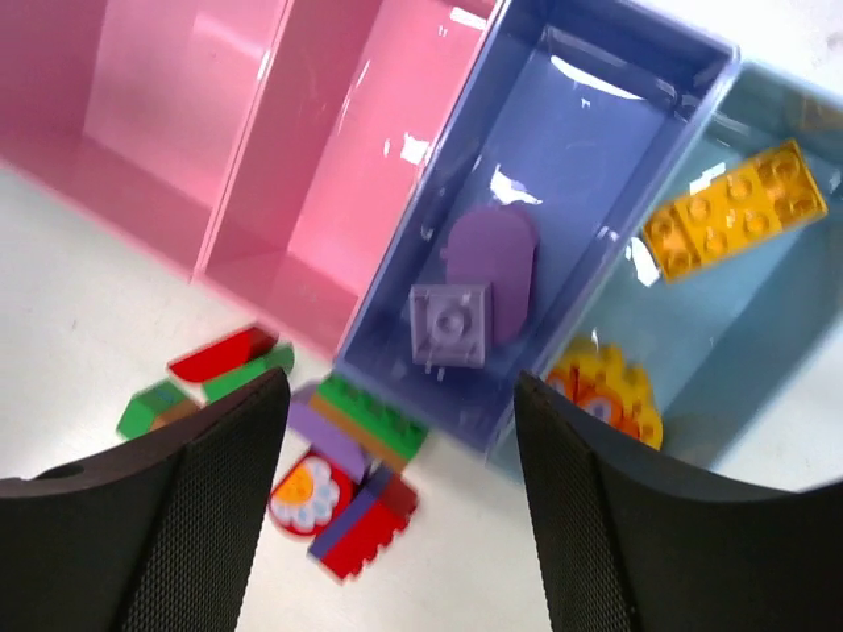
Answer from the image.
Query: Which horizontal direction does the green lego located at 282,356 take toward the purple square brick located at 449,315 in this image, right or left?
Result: right
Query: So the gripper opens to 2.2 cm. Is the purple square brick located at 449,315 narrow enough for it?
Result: no
